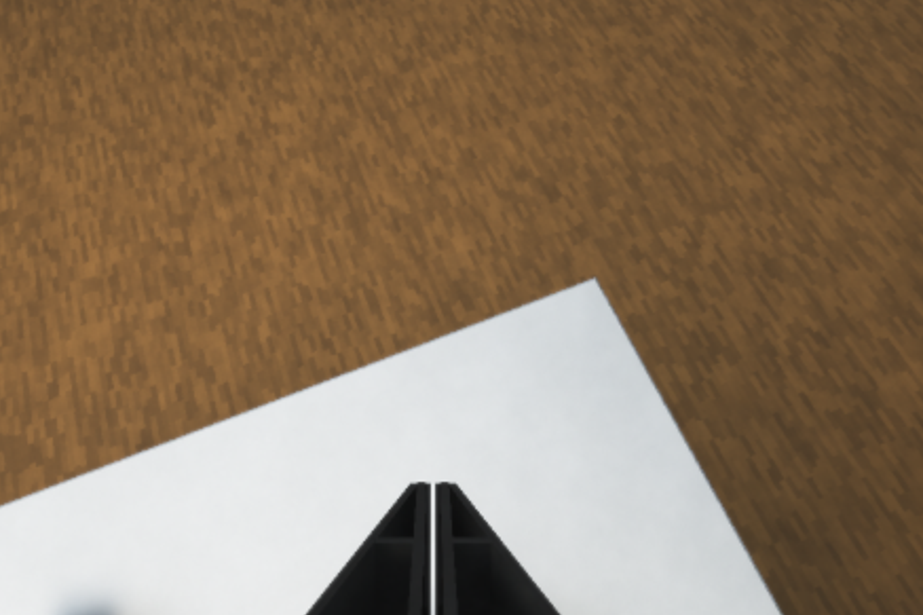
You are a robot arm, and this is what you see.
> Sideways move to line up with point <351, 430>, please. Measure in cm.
Left: 5.0 cm
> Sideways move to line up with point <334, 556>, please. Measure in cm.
Left: 5.5 cm
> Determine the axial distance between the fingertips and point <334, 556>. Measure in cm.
24.9 cm
